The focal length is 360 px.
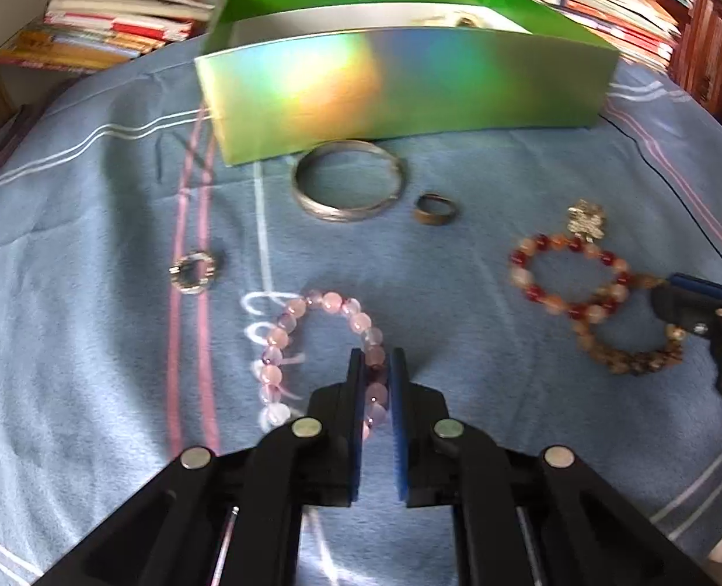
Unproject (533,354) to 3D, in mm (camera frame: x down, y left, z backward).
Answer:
(26, -70, -133)

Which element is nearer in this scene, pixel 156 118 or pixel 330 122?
pixel 330 122

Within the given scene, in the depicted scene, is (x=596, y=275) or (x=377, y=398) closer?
(x=377, y=398)

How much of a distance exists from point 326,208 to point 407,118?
8.0cm

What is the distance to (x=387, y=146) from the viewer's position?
0.661ft

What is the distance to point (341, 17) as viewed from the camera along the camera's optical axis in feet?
0.91

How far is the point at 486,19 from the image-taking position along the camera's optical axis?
0.29m

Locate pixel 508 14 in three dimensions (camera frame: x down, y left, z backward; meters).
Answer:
(-0.284, -0.150, -0.262)

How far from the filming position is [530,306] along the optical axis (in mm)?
145

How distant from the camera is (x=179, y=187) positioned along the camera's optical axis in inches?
7.40

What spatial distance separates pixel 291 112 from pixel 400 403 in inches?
6.14

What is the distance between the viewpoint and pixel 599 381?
124 millimetres

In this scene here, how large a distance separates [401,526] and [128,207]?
21.2cm

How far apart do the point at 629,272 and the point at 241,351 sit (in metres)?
0.19

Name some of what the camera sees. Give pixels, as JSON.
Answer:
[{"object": "pink bracelet", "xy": [316, 358]}]

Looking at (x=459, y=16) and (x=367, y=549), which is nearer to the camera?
(x=367, y=549)

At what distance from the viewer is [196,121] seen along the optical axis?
225 millimetres

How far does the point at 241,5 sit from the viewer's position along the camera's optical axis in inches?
9.58
